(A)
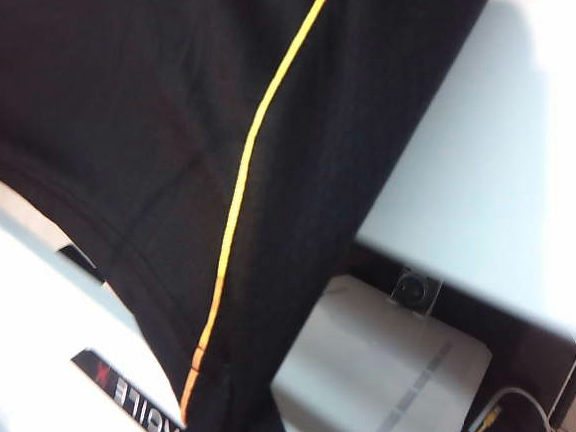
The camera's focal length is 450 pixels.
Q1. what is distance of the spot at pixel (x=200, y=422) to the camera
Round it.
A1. Depth: 8 cm.

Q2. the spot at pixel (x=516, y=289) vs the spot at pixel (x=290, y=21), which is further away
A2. I'd go with the spot at pixel (x=290, y=21).

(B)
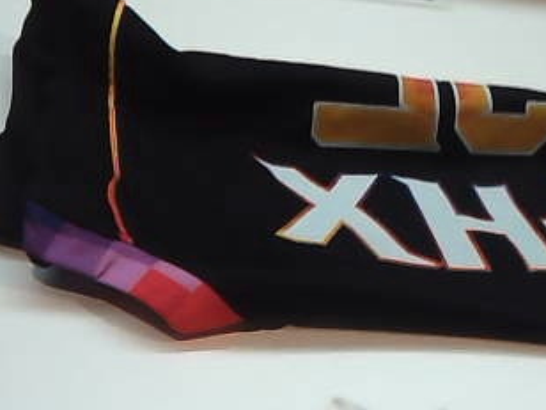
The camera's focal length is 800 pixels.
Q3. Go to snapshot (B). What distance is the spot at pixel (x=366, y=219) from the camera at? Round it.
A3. It's about 38 cm away.

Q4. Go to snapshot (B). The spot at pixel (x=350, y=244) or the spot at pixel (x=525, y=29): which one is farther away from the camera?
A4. The spot at pixel (x=525, y=29).

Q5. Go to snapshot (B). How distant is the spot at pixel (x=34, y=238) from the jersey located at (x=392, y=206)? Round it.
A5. approx 17 cm

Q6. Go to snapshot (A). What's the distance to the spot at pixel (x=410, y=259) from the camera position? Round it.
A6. 18 cm from the camera.

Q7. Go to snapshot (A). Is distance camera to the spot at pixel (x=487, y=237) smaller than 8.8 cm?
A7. No.

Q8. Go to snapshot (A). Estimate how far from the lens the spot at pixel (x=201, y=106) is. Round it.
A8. 21 cm from the camera.

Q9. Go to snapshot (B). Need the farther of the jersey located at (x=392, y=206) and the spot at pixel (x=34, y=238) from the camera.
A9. The jersey located at (x=392, y=206) is further.

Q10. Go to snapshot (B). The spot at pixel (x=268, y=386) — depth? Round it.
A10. Looks like 30 cm.

